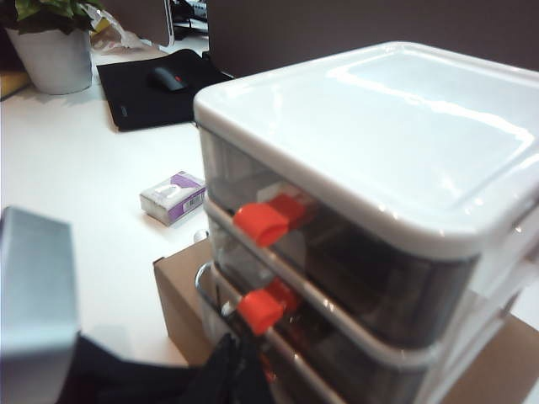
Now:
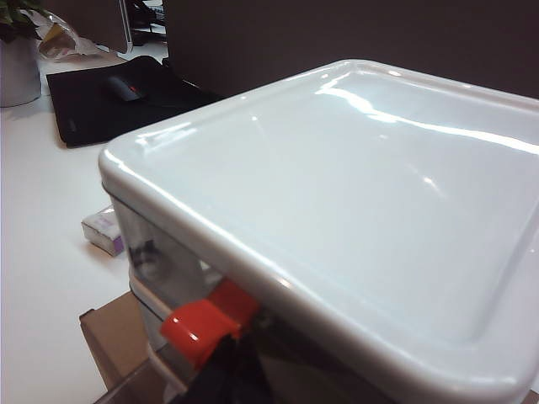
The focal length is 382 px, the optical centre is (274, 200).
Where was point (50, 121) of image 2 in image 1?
[102, 108]
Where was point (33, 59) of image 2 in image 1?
[86, 50]
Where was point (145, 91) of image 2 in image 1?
[187, 81]
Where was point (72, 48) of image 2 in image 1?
[118, 41]
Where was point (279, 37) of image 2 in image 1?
[317, 30]
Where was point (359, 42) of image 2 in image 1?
[396, 34]
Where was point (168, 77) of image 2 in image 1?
[209, 69]
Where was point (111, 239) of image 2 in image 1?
[166, 209]
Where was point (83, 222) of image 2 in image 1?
[141, 194]
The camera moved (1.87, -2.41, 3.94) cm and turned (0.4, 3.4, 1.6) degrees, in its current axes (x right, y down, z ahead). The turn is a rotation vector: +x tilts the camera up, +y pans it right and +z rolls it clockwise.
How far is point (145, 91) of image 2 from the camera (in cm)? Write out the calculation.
Match in image 1: (187, 81)
Lens distortion: small
Corrected for the turn = (187, 81) rotated by (-0.4, -3.4, -1.6) degrees = (160, 85)
Parallax in x = 160 - 145 = 15 px
Pixels from centre = 160 - 274 = -114 px
Depth = (focal length * move right - pixels from centre * move ahead) / parallax = (382 * 1.87 - (-114) * 3.94) / 15 = (714.34 - (-449.16)) / 15 = 1163.5 / 15 = 77.6 cm
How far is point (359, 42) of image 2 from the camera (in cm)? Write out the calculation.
Match in image 1: (396, 34)
Lens distortion: small
Corrected for the turn = (396, 34) rotated by (-0.4, -3.4, -1.6) degrees = (367, 37)
Parallax in x = 367 - 359 = 8 px, too small to triangulate
Depth by eye ≈ 51.8 cm
